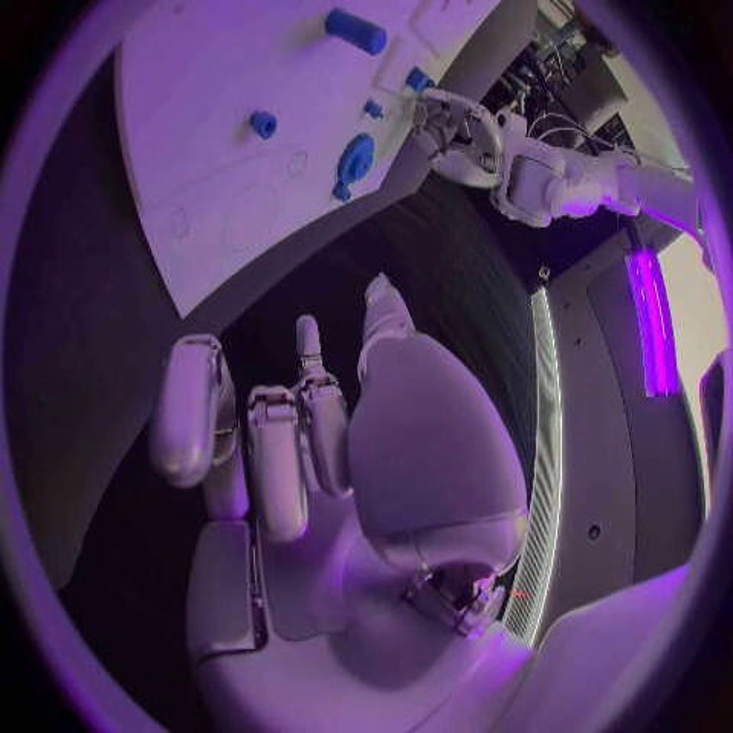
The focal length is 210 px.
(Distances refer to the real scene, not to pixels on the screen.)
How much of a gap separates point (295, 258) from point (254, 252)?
0.120m

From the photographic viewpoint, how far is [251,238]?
180mm

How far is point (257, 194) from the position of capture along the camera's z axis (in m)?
0.144

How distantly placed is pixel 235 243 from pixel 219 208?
0.046 m

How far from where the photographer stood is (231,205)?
12.8cm

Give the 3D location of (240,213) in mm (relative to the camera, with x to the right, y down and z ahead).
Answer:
(-106, -108, 143)

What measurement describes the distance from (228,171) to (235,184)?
0.046ft

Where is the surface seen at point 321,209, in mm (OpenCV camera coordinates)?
(-55, -175, 254)

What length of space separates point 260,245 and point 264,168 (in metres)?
0.081

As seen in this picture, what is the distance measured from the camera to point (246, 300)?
259 millimetres

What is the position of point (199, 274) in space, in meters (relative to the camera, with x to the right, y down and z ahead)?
(-0.147, -0.067, 0.145)

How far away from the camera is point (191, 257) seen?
0.411ft

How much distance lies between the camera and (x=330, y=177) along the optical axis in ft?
0.700

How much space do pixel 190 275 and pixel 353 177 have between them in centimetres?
21.2

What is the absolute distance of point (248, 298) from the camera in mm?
261

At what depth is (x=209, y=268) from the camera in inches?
6.01

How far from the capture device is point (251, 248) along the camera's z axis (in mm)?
189

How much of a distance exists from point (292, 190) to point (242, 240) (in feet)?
0.221
